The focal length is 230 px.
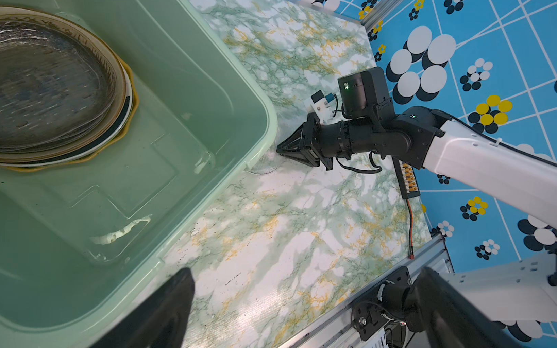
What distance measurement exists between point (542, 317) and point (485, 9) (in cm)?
64.8

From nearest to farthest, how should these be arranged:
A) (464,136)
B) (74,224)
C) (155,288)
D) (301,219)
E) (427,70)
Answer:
(464,136)
(74,224)
(155,288)
(301,219)
(427,70)

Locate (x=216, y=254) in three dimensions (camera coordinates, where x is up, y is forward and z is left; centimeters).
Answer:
(-12.0, 39.7, 9.7)

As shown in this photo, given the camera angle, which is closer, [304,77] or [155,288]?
[155,288]

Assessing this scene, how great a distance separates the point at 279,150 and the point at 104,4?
0.32 m

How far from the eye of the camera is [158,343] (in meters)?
0.09

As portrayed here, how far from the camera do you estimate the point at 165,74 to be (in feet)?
1.09

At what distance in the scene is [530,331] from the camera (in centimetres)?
56.5

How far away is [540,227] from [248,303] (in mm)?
675

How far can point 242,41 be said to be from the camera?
50.1 centimetres

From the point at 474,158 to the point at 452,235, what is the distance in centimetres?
56.3

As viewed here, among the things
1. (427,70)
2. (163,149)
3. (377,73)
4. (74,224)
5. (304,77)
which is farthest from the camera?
(427,70)

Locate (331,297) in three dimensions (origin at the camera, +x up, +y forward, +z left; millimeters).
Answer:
(-233, 479, -111)

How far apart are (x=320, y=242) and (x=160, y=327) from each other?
1.431 feet

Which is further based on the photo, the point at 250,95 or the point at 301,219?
the point at 301,219

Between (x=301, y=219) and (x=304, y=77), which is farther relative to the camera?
(x=304, y=77)

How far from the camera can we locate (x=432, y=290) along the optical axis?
84 millimetres

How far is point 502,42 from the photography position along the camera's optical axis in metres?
0.48

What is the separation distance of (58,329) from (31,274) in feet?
0.24

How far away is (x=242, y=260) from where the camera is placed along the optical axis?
0.41m

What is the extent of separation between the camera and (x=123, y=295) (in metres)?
0.18

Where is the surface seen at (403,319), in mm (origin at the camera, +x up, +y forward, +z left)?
(-260, 442, -242)

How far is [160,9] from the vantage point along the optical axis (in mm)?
255
